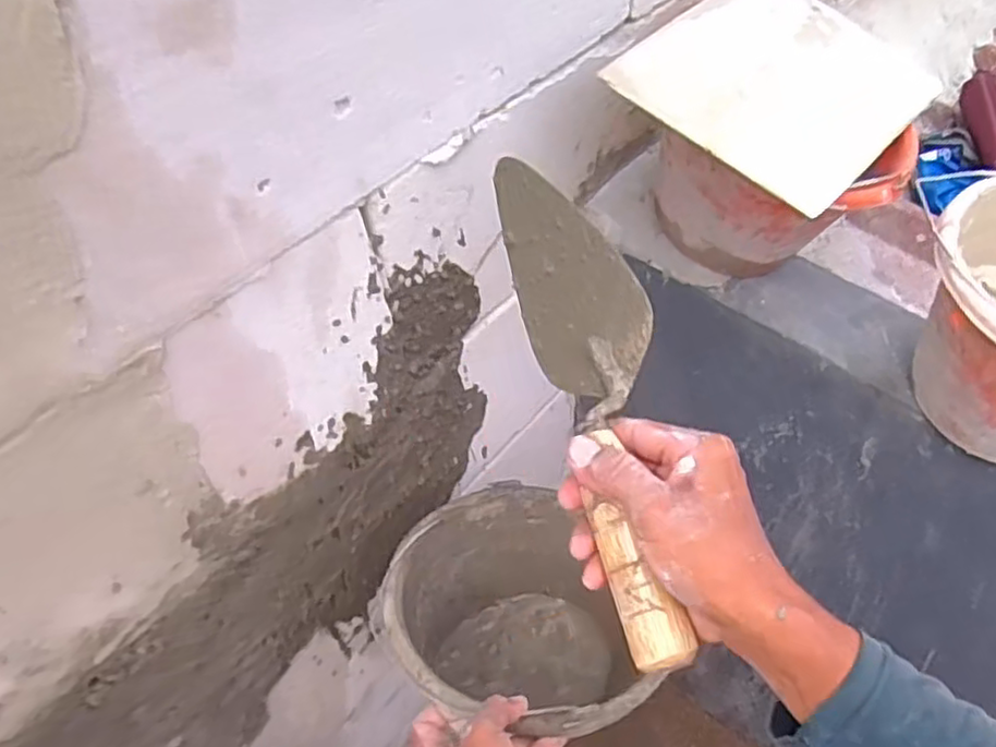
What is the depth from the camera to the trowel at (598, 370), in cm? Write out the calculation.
Edge pixels: (530, 165), (676, 669)
Physical size across the view ≈ 30.7 cm
Size in pixels = √((676 − 530)² + (669 − 165)²) = 525 px
Focal length ≈ 730 px
Distance = focal length × physical size ÷ size in pixels = 730 × 30.7 ÷ 525 = 42.7 cm
